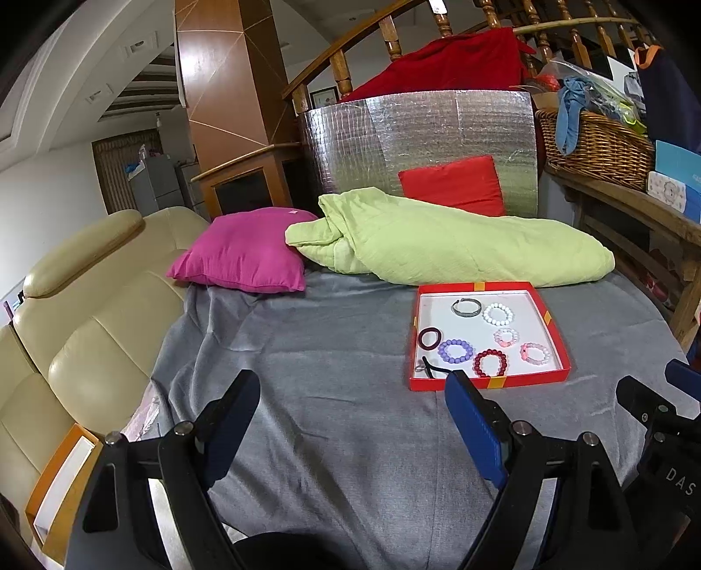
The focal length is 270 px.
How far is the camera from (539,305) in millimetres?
453

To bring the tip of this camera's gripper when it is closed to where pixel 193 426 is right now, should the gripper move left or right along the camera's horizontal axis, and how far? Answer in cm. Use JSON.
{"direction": "left", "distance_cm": 5.4}

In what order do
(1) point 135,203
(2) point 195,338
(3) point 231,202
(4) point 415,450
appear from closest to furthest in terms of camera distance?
1. (4) point 415,450
2. (2) point 195,338
3. (3) point 231,202
4. (1) point 135,203

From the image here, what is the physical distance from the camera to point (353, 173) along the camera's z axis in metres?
1.093

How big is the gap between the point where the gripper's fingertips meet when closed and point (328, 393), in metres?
0.321

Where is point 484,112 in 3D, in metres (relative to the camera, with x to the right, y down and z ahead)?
(0.548, -0.765, 0.796)

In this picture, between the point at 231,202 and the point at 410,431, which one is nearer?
the point at 410,431

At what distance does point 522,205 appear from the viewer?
3.120 feet

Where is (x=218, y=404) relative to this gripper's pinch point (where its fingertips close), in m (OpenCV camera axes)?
(-0.051, 0.006, -0.040)

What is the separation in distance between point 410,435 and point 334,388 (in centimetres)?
15.5

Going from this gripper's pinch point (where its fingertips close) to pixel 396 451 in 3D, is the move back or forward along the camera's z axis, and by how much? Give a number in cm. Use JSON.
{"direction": "forward", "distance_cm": 18.5}

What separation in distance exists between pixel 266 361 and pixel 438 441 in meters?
0.366

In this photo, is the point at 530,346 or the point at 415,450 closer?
the point at 415,450

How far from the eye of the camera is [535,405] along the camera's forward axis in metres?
0.304

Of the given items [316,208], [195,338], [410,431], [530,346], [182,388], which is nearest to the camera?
[410,431]

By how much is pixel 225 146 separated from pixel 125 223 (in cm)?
51.8

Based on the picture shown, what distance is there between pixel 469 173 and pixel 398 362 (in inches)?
34.42

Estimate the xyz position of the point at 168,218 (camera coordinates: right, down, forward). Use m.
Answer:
(-0.754, -0.340, 0.890)

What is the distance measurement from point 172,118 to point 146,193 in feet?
5.238

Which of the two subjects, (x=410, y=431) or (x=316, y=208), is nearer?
(x=410, y=431)

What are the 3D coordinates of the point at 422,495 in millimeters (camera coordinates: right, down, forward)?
(88, 237, 257)

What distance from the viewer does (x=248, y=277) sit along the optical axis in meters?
0.678

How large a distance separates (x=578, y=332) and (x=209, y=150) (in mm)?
1387

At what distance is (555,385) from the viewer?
1.035ft

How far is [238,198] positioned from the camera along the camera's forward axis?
3.424 feet

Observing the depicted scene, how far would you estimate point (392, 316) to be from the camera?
0.573 meters

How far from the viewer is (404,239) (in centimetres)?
58.9
